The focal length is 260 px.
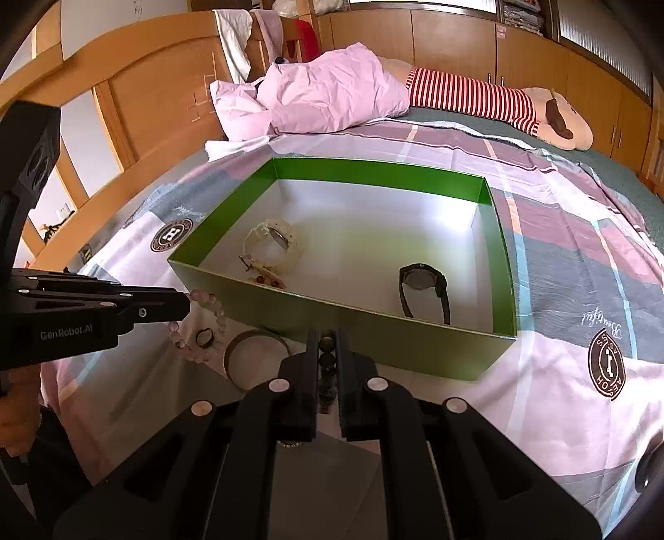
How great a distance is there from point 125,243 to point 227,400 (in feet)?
1.112

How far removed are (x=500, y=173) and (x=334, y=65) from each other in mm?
547

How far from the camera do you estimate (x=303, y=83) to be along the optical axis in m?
0.541

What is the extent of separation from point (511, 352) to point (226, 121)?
27.30 inches

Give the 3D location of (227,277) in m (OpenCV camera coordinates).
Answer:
(-0.070, 0.005, 0.171)

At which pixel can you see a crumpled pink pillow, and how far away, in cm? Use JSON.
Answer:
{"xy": [324, 99], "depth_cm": 53.8}

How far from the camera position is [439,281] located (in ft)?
0.683

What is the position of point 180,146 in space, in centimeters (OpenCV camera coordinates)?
(-37.9, -32.0, 52.5)

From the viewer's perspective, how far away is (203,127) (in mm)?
565

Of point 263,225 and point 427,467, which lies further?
point 263,225

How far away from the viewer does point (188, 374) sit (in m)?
0.195

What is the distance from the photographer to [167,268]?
0.299 metres

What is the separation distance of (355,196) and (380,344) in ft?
0.693

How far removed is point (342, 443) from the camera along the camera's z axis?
15.1 centimetres

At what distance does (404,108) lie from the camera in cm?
61.3

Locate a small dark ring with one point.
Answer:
[203, 337]

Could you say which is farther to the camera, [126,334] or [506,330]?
[126,334]

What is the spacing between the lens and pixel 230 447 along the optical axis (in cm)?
4.8

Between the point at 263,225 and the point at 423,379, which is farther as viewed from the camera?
the point at 263,225

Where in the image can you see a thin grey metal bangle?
(255, 353)
